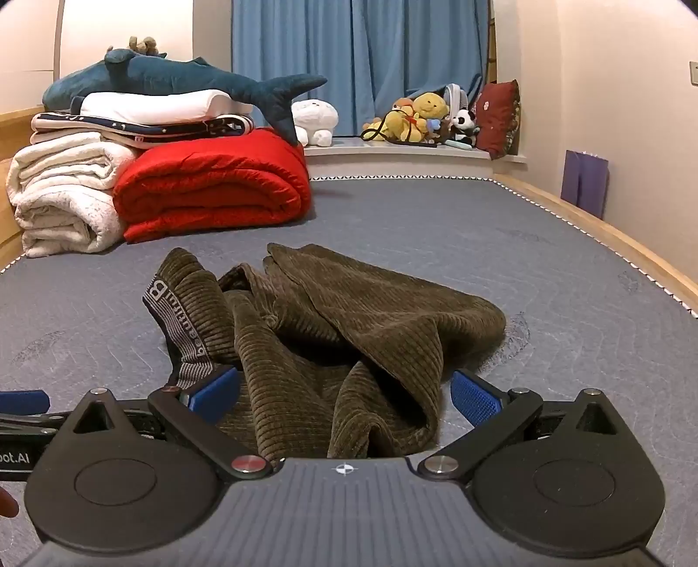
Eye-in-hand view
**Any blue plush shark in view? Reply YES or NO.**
YES

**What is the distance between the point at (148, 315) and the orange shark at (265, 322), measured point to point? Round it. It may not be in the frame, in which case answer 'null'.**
null

